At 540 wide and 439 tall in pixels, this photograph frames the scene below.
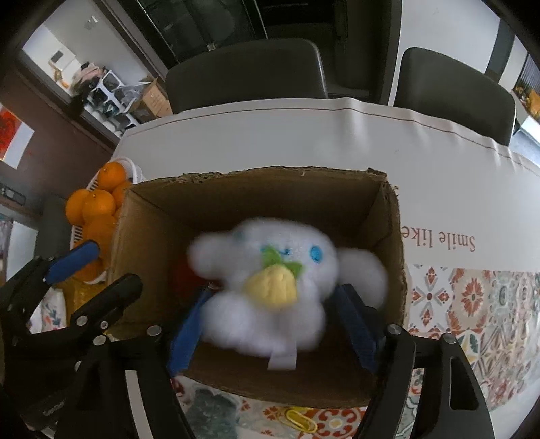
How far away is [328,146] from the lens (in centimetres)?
30.9

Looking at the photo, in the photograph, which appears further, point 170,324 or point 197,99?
point 197,99

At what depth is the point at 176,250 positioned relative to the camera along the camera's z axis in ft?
0.813

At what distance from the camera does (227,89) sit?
1.248 ft

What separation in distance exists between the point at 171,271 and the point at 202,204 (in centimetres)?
10.6

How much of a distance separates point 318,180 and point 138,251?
186mm

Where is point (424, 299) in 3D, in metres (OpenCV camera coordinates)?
(0.202, 0.101, 0.203)

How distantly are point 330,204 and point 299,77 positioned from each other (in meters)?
0.304

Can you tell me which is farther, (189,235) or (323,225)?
(189,235)

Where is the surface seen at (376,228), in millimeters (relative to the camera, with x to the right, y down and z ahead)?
(82, 6, 145)

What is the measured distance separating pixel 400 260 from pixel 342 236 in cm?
13.2

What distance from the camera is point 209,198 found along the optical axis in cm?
18.0

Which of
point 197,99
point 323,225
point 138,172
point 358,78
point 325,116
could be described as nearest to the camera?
point 323,225

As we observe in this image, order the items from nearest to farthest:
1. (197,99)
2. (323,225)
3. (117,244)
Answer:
(117,244) → (323,225) → (197,99)

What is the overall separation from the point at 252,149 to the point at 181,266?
22.2 centimetres

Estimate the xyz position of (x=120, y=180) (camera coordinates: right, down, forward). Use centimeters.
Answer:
(-29.9, -8.3, 33.5)

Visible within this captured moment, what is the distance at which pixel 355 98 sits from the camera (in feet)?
3.959

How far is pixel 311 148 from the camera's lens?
314 mm

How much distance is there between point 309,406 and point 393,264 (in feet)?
0.325

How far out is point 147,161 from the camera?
16.14 inches

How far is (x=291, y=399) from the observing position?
0.086 m

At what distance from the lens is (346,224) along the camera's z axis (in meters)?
0.198

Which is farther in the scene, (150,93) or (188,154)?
(150,93)
